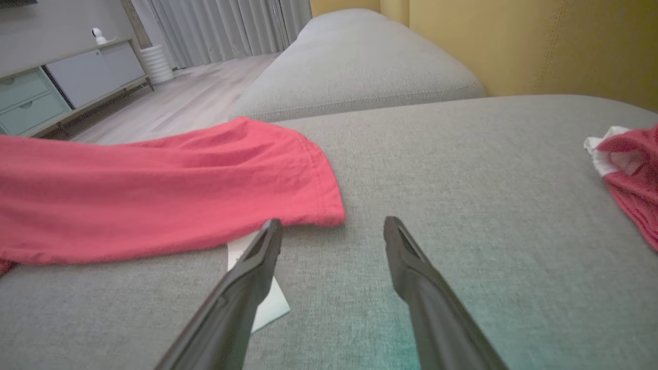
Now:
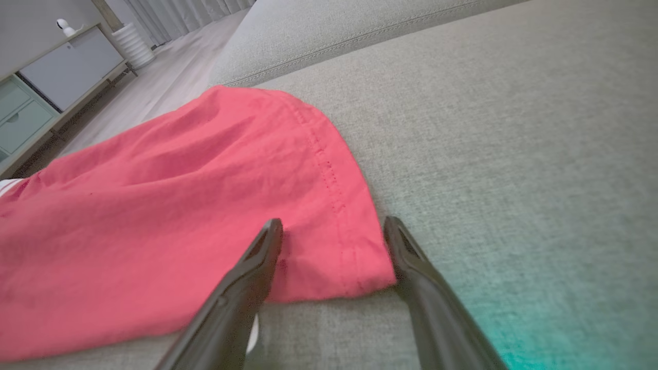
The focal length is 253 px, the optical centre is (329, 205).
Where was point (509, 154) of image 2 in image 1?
[417, 183]
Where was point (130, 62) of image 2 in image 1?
[150, 78]
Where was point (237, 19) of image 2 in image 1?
[258, 61]
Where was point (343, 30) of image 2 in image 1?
[345, 94]
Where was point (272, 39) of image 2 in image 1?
[290, 89]
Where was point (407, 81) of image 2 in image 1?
[376, 138]
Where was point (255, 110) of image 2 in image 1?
[276, 138]
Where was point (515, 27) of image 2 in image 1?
[451, 116]
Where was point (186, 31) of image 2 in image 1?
[208, 61]
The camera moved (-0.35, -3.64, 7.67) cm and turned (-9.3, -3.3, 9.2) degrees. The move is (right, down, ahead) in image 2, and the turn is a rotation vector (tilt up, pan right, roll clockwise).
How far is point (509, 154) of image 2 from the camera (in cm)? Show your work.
In image 1: (417, 183)
Lens distortion: small
Without the rotation = (417, 183) rotated by (9.3, 3.3, -9.2) degrees = (429, 124)
Parallax in x = 429 - 509 = -80 px
Pixels from centre = 429 - 329 = 100 px
Depth = (focal length · move right - pixels from centre · move ahead) / parallax = (253 · (-0.35) - 100 · 7.67) / (-80) = (-88.55 - 767) / (-80) = -855.55 / (-80) = 10.7 cm
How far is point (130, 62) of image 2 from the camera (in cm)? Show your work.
In image 1: (150, 78)
Lens distortion: too large to triangulate
Depth ≈ 238.1 cm
